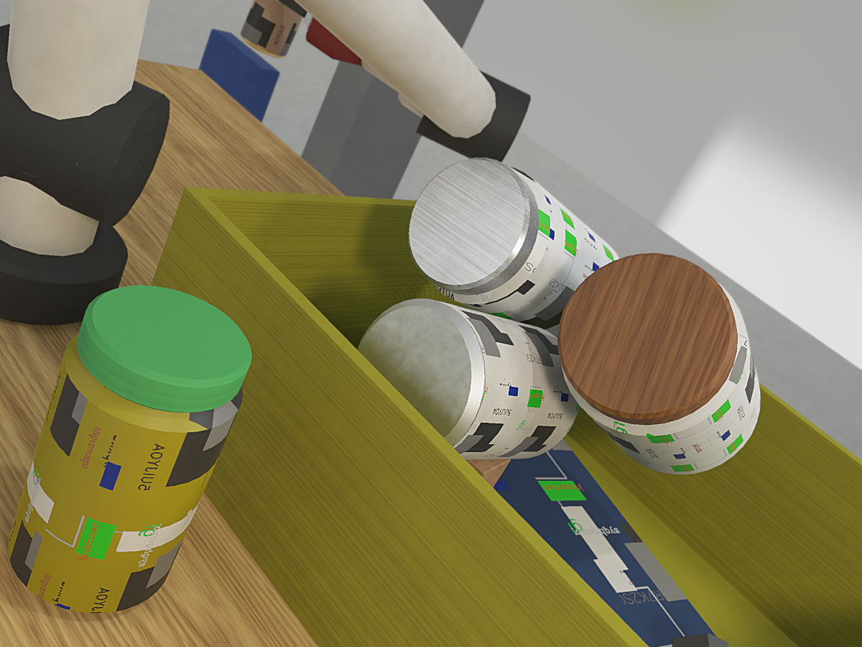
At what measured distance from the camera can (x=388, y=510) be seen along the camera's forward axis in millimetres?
344

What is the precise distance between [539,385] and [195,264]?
0.579 ft

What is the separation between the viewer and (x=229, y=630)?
1.195ft

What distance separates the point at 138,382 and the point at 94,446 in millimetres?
32

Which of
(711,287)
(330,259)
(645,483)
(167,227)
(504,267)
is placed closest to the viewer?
(711,287)

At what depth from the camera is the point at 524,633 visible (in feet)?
1.002

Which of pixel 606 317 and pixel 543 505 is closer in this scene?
pixel 606 317

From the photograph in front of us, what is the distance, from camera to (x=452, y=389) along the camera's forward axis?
1.236ft

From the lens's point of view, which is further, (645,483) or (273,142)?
(273,142)

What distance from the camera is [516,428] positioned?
1.341ft

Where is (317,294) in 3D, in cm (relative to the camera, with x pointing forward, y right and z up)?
(52.7, -7.0, 1.8)

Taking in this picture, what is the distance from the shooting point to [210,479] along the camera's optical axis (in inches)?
16.57

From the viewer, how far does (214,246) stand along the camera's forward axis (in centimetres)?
40.6

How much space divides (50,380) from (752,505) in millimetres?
421

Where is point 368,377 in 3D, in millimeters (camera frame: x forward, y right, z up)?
(346, -25, -22)

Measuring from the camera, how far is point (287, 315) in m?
0.375

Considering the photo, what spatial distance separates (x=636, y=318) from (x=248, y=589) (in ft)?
0.703
